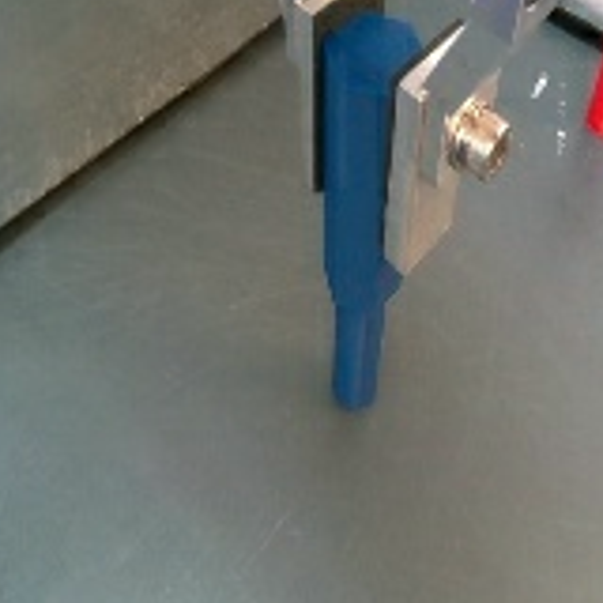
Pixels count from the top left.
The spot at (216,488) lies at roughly 7.3 in from the camera.
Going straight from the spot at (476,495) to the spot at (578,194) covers 4.6 in.
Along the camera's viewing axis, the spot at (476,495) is 7.1 in out.
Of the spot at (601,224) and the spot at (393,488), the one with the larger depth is the spot at (601,224).
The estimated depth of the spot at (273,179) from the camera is 10.0 in.
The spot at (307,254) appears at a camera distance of 9.1 in.
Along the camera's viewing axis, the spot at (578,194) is 9.5 in out.
